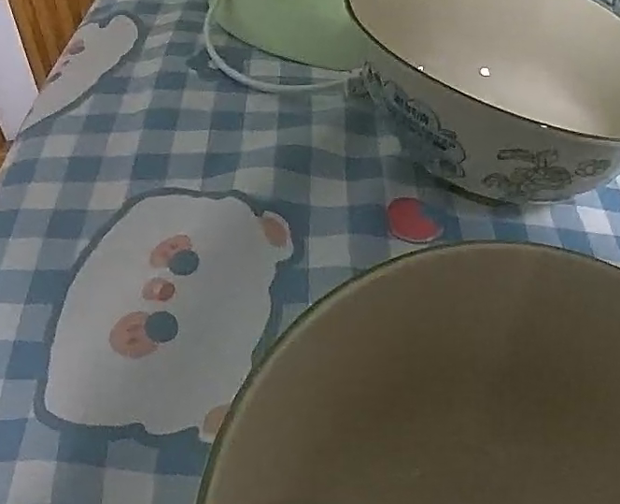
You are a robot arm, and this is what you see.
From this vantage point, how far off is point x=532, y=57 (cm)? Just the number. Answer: 22.7
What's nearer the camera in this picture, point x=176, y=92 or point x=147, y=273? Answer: point x=147, y=273
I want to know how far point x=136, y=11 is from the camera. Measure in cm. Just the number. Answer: 30.9
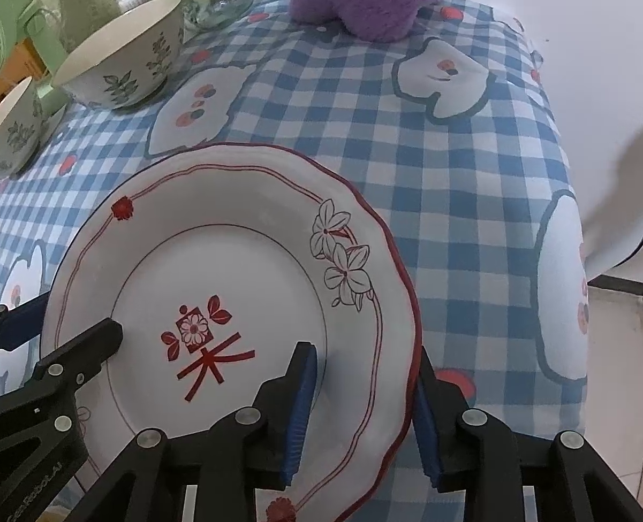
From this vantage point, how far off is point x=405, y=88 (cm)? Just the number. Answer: 18.8
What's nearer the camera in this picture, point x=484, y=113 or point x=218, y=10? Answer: point x=484, y=113
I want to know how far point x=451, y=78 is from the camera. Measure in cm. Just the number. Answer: 18.6
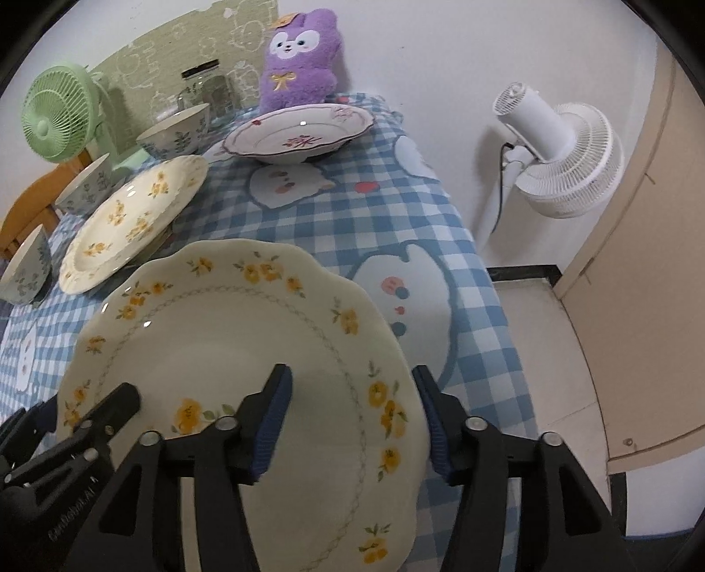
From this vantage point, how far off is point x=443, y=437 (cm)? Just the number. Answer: 7.3
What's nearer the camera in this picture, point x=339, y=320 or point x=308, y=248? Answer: point x=339, y=320
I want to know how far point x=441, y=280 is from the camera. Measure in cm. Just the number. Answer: 16.3
